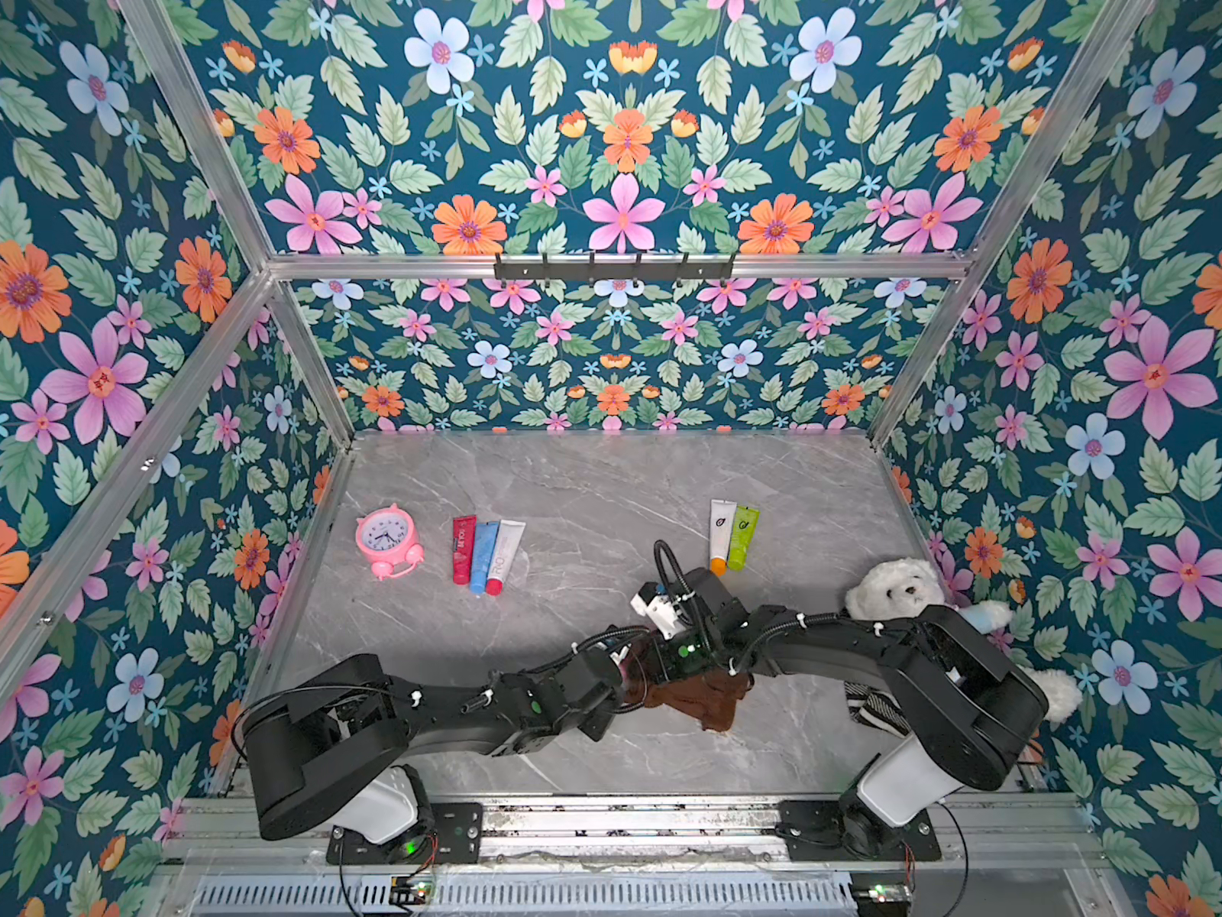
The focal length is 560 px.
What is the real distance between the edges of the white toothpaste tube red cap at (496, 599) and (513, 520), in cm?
15.7
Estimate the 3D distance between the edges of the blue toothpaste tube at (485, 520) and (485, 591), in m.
0.15
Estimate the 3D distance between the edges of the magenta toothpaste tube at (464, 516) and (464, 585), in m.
0.14
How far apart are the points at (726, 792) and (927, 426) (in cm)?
78.9
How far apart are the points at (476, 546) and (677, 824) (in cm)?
54.2
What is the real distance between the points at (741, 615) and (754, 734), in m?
0.23
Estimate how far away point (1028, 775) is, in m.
0.84
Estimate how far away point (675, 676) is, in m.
0.78
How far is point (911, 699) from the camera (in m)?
0.46
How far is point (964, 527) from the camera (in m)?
1.00
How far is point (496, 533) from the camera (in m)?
1.05
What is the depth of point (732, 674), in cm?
67.3
